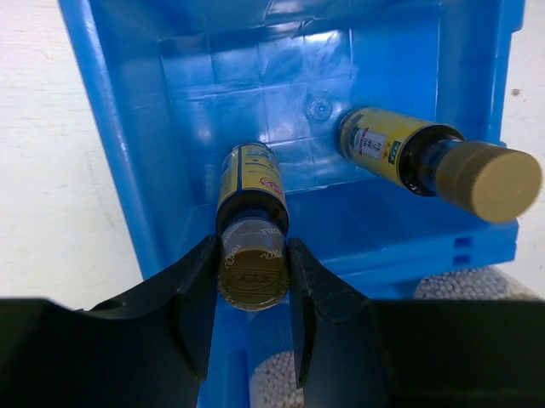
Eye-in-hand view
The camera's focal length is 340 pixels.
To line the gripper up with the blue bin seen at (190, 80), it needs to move 5cm left.
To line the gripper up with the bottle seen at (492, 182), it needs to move 9cm right.
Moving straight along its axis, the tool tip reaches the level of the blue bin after 14cm.
